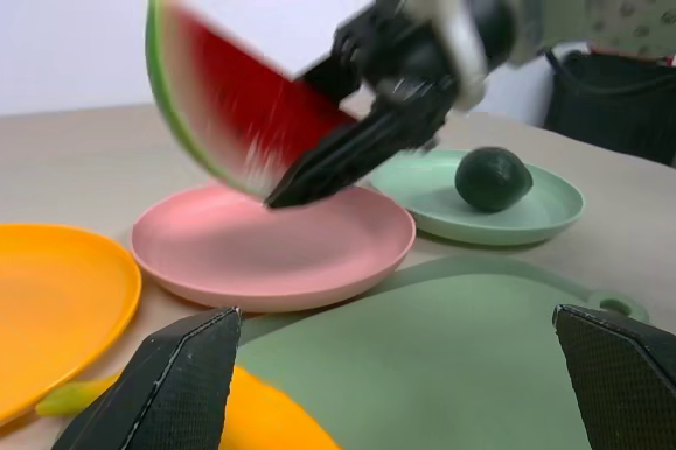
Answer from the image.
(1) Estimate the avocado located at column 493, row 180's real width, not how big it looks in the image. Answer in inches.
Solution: 2.2 inches.
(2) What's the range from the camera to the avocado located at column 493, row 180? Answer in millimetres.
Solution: 387 millimetres.
